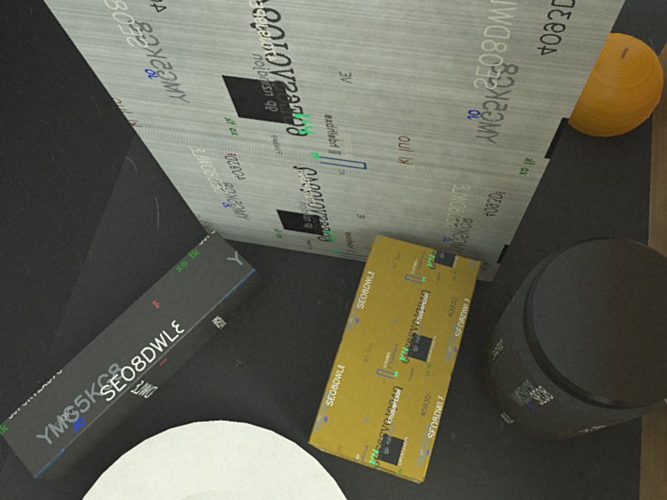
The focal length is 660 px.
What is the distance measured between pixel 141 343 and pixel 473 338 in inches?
8.79

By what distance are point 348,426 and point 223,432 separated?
102mm

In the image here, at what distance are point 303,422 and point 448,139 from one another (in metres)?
0.233

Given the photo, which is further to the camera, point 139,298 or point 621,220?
point 621,220

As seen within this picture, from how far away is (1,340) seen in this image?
113.7 centimetres

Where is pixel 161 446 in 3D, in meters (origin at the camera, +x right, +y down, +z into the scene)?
(-0.112, 0.128, 0.428)

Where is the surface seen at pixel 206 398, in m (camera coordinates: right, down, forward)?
(-0.088, 0.103, 0.454)

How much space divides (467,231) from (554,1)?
195 mm

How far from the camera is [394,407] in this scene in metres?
0.369

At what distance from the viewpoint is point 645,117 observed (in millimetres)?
463

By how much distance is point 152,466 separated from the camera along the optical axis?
42.7cm

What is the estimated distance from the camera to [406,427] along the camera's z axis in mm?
364

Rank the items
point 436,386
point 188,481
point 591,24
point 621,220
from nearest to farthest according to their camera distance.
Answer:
point 591,24 < point 436,386 < point 188,481 < point 621,220

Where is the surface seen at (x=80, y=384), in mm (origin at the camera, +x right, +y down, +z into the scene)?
(-163, 87, 424)

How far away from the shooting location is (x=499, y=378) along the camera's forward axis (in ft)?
1.241

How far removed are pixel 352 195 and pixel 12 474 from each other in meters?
0.302

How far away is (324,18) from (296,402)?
28.4 centimetres

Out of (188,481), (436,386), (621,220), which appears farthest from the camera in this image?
(621,220)

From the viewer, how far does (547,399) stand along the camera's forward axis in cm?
32.0

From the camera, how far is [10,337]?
44.79 inches

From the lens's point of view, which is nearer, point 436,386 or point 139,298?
point 436,386

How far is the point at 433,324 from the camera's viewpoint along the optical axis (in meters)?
0.383

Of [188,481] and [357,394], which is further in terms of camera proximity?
[188,481]
